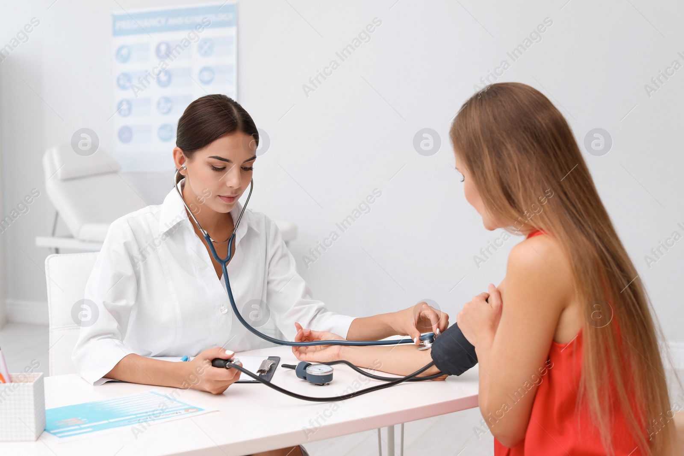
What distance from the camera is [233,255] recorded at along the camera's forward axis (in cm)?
137

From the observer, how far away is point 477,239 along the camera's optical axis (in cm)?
294

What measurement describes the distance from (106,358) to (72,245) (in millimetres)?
2263

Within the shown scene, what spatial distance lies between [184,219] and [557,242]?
0.85 meters

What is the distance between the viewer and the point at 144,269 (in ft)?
4.10

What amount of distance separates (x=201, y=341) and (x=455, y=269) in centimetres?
193

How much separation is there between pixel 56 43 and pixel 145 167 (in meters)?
1.08

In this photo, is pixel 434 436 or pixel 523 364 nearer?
pixel 523 364

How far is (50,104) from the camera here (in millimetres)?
3672

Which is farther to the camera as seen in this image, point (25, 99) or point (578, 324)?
point (25, 99)

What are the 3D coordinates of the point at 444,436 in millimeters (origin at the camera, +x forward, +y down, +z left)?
(2168, 828, -407)

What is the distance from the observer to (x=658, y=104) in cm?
269

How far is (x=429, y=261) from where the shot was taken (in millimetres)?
3023

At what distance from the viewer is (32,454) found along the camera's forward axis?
710mm

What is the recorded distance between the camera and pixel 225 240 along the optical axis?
1.42m

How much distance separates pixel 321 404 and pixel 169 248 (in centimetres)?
60

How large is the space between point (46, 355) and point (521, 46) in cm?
309

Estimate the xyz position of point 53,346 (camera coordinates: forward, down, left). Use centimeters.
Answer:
(130, 28, 68)

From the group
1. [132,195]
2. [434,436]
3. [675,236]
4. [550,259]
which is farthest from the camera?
[132,195]

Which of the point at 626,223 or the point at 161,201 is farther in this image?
the point at 161,201

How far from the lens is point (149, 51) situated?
3.39m

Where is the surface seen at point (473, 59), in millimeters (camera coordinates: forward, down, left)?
(2867, -885, -691)

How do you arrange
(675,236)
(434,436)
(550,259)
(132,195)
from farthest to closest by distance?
(132,195) > (675,236) > (434,436) > (550,259)
